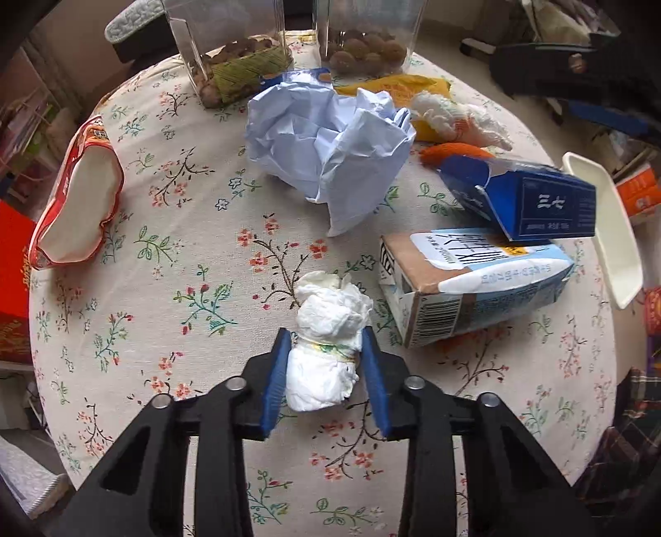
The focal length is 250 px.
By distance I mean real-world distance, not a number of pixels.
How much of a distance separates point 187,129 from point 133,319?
0.158 m

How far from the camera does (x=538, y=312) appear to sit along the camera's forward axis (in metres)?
0.140

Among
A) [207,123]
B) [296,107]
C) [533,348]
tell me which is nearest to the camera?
[296,107]

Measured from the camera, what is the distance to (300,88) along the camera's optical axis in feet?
0.347

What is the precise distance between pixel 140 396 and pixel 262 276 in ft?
0.378

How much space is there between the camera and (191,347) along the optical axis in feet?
0.417

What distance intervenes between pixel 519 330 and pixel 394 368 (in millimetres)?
118

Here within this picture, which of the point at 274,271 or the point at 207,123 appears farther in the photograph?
the point at 207,123

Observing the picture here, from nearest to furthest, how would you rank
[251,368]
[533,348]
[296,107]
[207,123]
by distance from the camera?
[251,368], [296,107], [533,348], [207,123]

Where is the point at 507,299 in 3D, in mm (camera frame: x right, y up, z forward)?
(84, -12, 95)

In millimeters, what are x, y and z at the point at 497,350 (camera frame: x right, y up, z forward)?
(111, -50, 132)

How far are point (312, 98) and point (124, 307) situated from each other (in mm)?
173

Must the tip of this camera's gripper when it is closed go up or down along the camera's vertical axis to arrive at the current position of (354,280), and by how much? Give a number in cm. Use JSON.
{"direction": "up", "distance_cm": 3.1}

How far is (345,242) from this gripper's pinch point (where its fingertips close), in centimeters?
5.7

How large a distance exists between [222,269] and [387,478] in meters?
0.159

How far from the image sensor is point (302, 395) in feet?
0.321

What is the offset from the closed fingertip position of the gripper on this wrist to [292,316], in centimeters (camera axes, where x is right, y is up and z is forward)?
(-1.7, 1.2, 0.5)

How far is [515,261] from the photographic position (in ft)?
0.319

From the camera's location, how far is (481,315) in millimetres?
97

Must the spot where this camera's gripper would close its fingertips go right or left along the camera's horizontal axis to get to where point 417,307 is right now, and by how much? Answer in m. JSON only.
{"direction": "right", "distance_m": 0.035}

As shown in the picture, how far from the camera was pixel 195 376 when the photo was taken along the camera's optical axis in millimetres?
123

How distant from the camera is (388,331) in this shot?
13.5 cm

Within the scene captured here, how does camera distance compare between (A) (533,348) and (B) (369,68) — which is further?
(B) (369,68)

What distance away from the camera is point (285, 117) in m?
0.114

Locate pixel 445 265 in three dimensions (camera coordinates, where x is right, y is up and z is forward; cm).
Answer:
(5.0, 0.3, 9.8)

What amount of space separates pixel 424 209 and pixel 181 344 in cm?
17.2

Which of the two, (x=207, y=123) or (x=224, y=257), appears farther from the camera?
(x=207, y=123)
